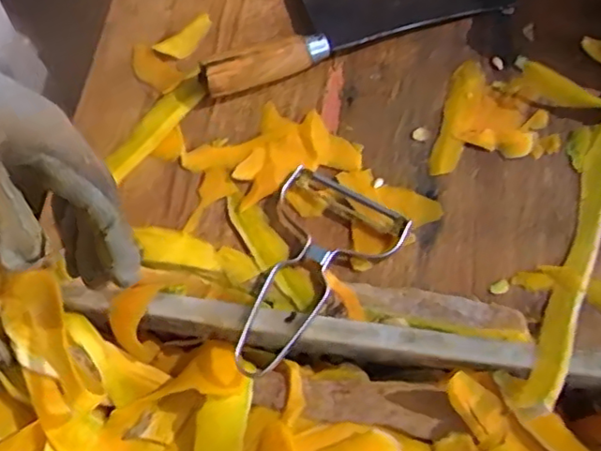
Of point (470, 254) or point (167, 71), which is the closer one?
point (470, 254)

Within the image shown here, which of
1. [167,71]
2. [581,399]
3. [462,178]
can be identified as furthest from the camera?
[167,71]

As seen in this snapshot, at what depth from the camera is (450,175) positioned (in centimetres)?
43.7

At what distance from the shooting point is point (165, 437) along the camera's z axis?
438 mm

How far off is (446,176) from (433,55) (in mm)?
111

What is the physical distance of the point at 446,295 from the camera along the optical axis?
401 millimetres

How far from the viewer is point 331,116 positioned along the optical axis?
47.5 centimetres

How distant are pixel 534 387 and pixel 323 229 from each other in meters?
0.171

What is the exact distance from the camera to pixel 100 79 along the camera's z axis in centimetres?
51.0

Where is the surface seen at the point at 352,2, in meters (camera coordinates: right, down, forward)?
(0.043, -0.186, 0.513)

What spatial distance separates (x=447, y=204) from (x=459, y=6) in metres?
0.167

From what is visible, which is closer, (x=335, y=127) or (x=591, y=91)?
(x=591, y=91)

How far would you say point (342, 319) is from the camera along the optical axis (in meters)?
0.404

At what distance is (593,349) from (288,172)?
232mm

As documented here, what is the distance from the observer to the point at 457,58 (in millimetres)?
474

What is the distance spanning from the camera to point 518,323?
37.8cm

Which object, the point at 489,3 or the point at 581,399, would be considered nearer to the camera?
the point at 581,399

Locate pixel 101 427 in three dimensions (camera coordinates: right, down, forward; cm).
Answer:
(-13.7, 13.9, 43.5)

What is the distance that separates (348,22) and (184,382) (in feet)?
1.003

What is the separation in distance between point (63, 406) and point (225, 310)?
0.425 feet

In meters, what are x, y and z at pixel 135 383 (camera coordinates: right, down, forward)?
(-0.114, 0.109, 0.436)

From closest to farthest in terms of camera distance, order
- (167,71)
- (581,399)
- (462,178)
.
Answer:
(581,399), (462,178), (167,71)

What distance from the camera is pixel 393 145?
0.458m
